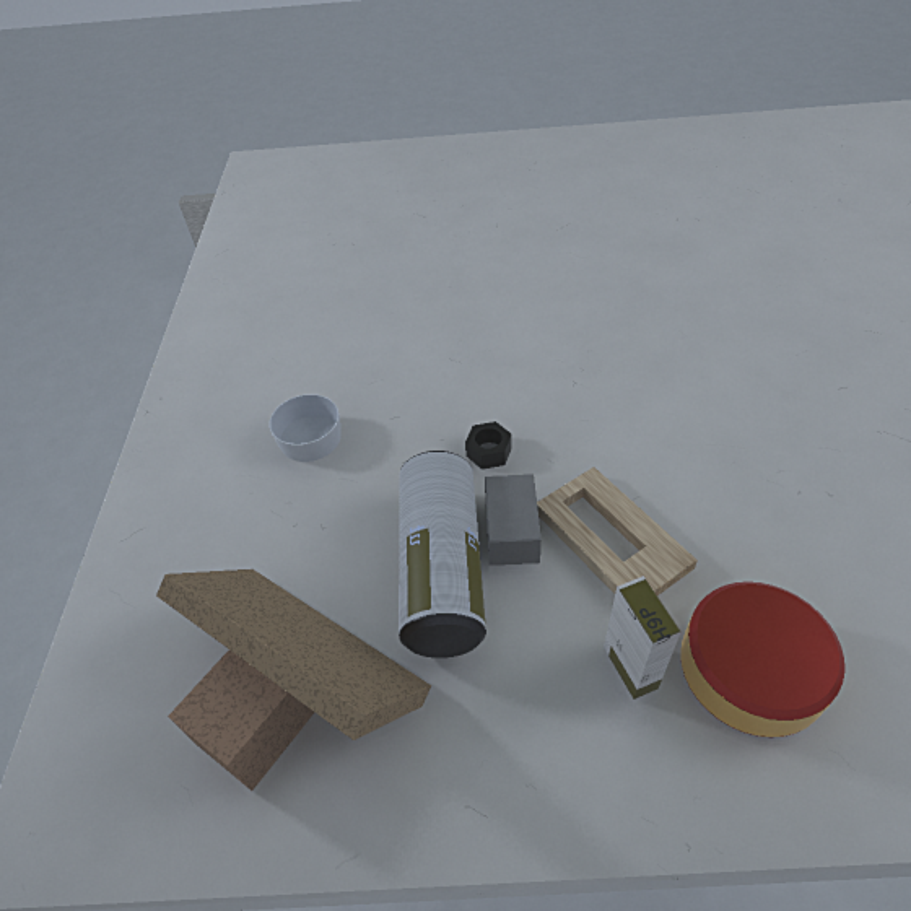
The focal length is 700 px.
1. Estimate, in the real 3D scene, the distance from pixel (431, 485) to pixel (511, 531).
roughly 0.06m
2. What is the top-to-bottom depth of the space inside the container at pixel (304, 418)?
roughly 0.02m
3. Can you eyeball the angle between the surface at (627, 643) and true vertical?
roughly 0°
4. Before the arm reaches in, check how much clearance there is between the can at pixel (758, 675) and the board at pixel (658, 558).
roughly 0.03m
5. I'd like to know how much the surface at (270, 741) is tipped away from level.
roughly 90°
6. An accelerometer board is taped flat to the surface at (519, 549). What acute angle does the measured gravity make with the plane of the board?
roughly 1°
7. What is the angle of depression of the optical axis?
roughly 49°
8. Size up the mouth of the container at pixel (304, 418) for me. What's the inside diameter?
roughly 0.05m
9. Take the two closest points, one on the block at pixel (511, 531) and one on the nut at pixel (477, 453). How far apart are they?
roughly 0.03m
